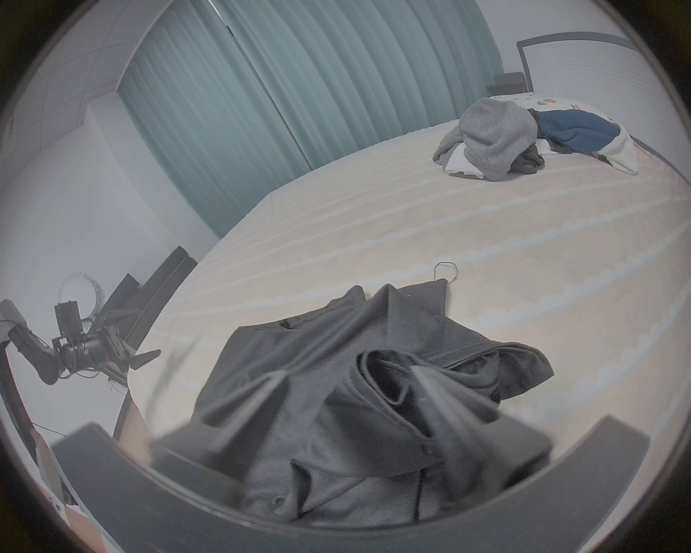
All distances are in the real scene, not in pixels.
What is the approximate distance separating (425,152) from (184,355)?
0.815 metres

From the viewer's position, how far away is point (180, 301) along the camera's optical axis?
1.736ft

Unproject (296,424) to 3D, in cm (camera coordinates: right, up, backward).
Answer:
(-3.6, -10.9, -11.4)

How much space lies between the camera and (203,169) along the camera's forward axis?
1478mm

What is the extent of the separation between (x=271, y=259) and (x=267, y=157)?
1.504 meters

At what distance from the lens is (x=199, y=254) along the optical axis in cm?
191.5

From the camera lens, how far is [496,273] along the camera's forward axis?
0.147 m

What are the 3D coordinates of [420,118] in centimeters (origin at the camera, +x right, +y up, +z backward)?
(53.5, 112.7, -102.2)

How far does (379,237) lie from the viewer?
26.6cm

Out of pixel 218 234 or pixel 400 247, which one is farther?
pixel 218 234

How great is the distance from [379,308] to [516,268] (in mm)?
141

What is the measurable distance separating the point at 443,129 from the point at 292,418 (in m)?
1.077

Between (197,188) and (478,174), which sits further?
(197,188)

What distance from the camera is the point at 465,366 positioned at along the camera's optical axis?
9.5cm

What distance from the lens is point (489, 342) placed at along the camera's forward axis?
0.096 meters

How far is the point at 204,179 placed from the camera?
156.2 cm

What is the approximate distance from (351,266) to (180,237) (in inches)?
97.07

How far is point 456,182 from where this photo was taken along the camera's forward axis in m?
0.286

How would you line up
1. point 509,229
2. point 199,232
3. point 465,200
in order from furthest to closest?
1. point 199,232
2. point 465,200
3. point 509,229

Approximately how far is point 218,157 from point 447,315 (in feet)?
7.080

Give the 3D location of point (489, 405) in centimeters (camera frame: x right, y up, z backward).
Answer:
(5.5, -4.8, -5.0)

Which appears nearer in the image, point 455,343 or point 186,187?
point 455,343

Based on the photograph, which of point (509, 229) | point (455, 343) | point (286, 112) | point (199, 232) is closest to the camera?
point (455, 343)
